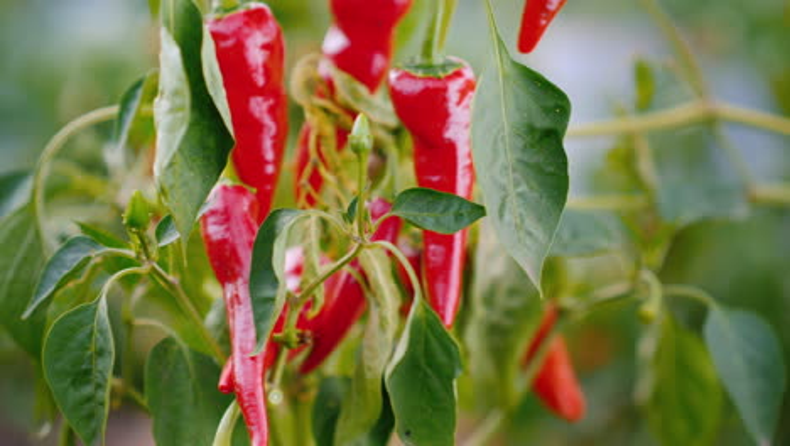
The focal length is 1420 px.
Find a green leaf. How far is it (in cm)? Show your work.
Position in the image: (520, 156)
Opposite edges: (490, 17), (537, 284)
Size in the image = √((537 - 490)² + (284 - 17)²) = 271 px
Actual size ≈ 10.6 cm
Distance = focal length · actual size / size in the image = 1420 · 10.6 / 271 = 55.5 cm
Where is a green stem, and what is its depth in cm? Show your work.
Position in the image: (58, 147)
Opposite edges: (36, 220), (112, 105)
Size in the image = √((112 - 36)² + (220 - 105)²) = 138 px
Actual size ≈ 6.6 cm
Distance = focal length · actual size / size in the image = 1420 · 6.6 / 138 = 67.9 cm
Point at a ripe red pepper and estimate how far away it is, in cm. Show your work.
Position in the image: (441, 164)
Opposite edges: (434, 76), (451, 323)
Size in the image = √((451 - 434)² + (323 - 76)²) = 248 px
Actual size ≈ 11.2 cm
Distance = focal length · actual size / size in the image = 1420 · 11.2 / 248 = 64.1 cm
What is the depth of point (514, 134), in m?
0.563
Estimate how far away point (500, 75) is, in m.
0.575
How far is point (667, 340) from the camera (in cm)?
81.3
